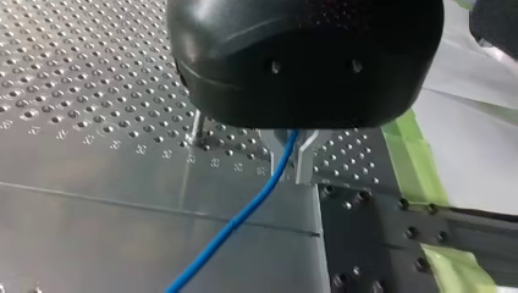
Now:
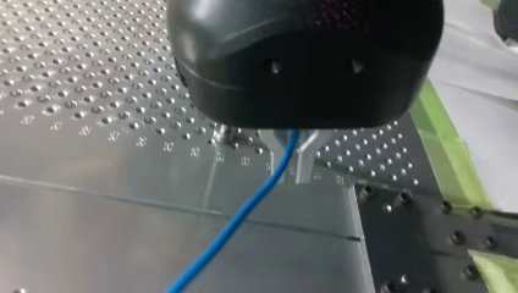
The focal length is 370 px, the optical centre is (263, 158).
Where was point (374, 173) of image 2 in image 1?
[337, 173]
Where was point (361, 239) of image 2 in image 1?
[320, 235]
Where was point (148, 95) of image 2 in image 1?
[123, 99]
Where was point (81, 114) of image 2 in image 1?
[58, 118]
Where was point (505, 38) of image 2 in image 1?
[478, 39]
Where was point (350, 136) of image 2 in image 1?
hidden
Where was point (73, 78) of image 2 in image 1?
[51, 83]
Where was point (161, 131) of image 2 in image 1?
[135, 134]
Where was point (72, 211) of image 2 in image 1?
[47, 211]
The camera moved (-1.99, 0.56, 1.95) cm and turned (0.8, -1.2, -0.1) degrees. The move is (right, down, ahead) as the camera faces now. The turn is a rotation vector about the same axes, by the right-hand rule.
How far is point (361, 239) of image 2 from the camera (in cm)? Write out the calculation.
Match in image 1: (320, 235)
Lens distortion: small
With the camera's turn undone = (320, 235) rotated by (-0.8, 1.2, 0.1) degrees = (328, 241)
Parallax in x = 328 - 361 = -33 px
Pixels from centre = 328 - 263 = 65 px
Depth = (focal length · move right - pixels from centre · move ahead) / parallax = (370 · (-1.99) - 65 · 1.95) / (-33) = (-736.3 - 126.75) / (-33) = -863.05 / (-33) = 26.2 cm
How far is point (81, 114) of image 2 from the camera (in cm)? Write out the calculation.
Match in image 1: (58, 118)
Lens distortion: small
With the camera's turn undone = (58, 118) rotated by (-0.8, 1.2, 0.1) degrees = (68, 123)
Parallax in x = 68 - 81 = -13 px
Pixels from centre = 68 - 263 = -195 px
Depth = (focal length · move right - pixels from centre · move ahead) / parallax = (370 · (-1.99) - (-195) · 1.95) / (-13) = (-736.3 - (-380.25)) / (-13) = -356.05 / (-13) = 27.4 cm
